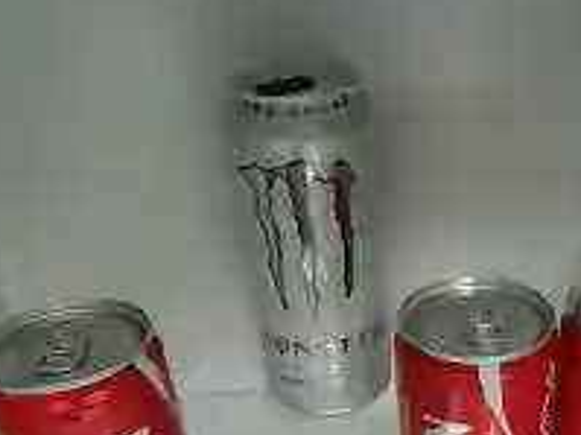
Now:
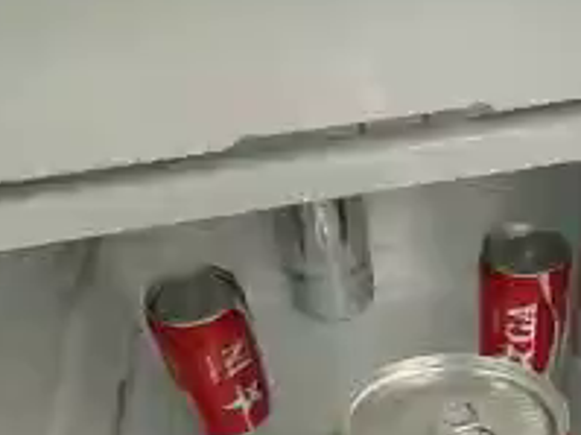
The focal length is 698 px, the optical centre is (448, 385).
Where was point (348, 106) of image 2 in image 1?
out of view
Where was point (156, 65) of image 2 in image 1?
out of view
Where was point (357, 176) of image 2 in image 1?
out of view
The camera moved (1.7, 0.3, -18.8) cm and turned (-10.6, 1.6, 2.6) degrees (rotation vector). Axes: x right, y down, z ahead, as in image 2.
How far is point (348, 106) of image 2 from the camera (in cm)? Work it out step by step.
Match in image 1: out of view, so can't triangulate
Depth ≈ 21.0 cm
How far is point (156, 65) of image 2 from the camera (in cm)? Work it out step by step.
Match in image 1: out of view, so can't triangulate
Depth ≈ 18.7 cm
